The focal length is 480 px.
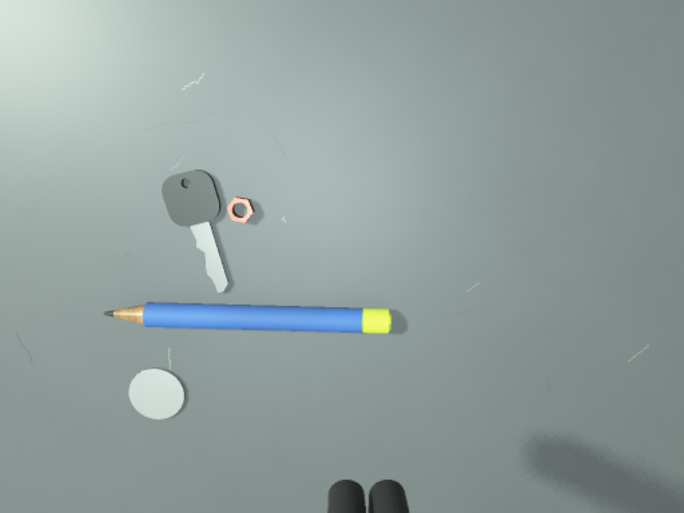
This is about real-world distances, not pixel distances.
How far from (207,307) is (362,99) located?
110 millimetres

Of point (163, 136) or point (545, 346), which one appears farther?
point (545, 346)

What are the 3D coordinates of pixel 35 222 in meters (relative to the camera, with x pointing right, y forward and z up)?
(-0.132, 0.208, 0.015)

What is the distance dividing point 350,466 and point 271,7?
0.684ft

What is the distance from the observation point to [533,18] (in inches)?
7.52

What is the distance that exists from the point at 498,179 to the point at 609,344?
9.4cm

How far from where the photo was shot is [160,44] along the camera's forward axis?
19.3 centimetres

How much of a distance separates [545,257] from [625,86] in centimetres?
7.6

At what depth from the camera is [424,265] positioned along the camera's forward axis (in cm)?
21.3

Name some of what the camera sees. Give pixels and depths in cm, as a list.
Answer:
- coin (156, 393): 22.4 cm
- nut (233, 209): 20.4 cm
- key (198, 215): 20.4 cm
- pen (257, 317): 20.7 cm

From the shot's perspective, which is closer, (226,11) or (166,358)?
(226,11)

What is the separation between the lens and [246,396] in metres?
0.226

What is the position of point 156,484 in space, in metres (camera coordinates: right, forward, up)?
(-0.091, 0.237, -0.112)

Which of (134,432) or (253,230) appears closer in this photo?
(253,230)

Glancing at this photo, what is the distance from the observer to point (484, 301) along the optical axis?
21.7 cm

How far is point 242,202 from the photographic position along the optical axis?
0.201m

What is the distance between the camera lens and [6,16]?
7.48 inches

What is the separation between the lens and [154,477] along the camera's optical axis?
23.6 centimetres
